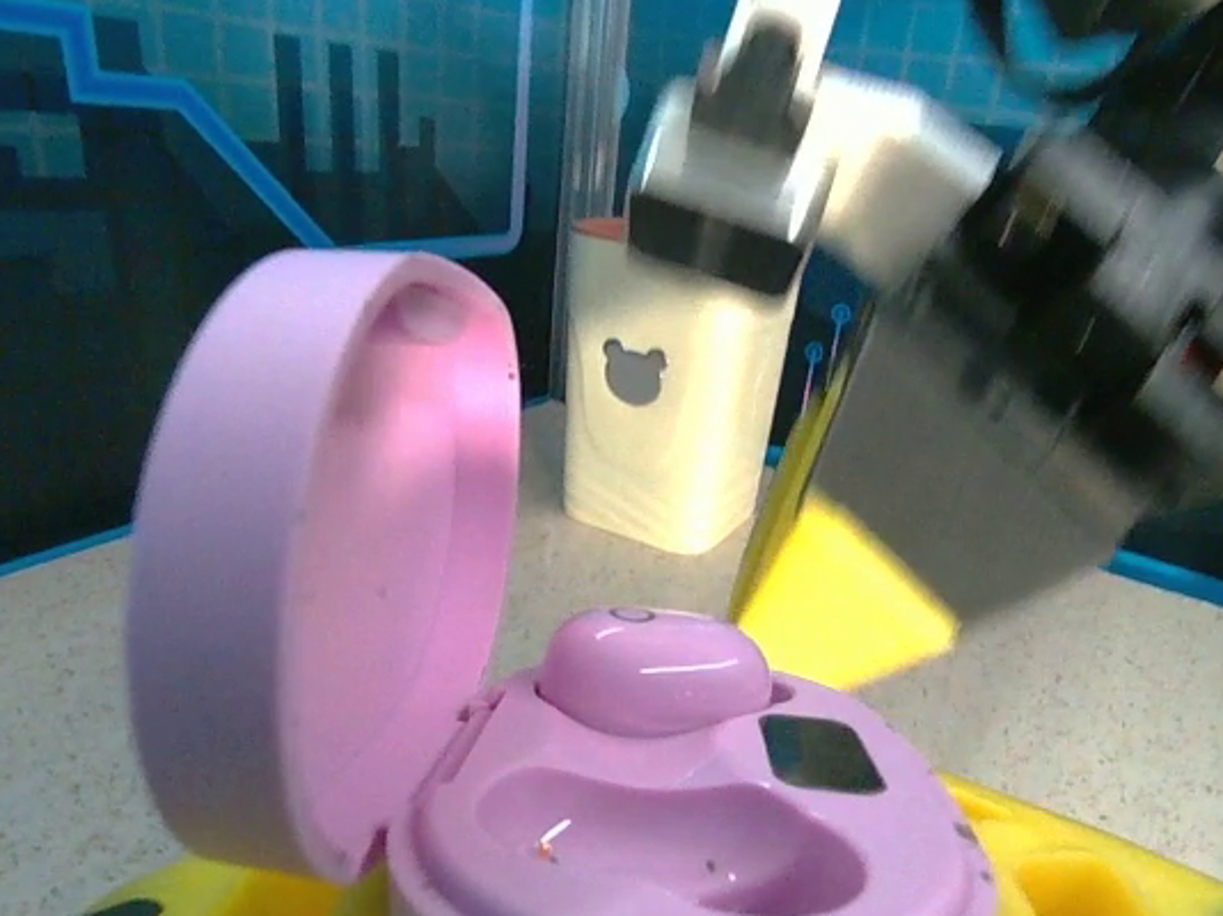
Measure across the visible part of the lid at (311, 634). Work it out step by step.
Actual span: about 3.6 cm
Edges: (285, 869), (354, 253)
Apparent span = sqrt((354 - 285)^2 + (869 - 253)^2) = 620 px
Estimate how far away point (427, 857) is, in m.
0.052
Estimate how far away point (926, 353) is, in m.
0.159
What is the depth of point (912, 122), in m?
0.175
